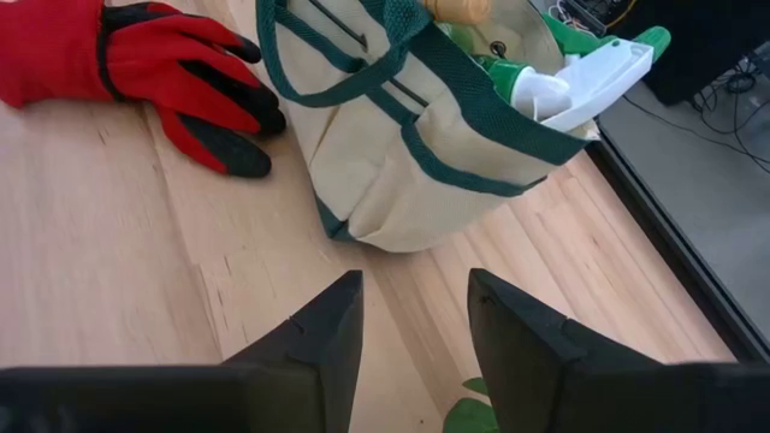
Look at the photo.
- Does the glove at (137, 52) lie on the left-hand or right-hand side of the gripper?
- Going by the photo, left.
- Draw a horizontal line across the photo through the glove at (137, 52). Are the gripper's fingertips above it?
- No.
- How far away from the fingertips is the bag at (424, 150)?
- The bag at (424, 150) is 11 cm away.
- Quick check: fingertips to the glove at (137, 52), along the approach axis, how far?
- Estimated 18 cm.
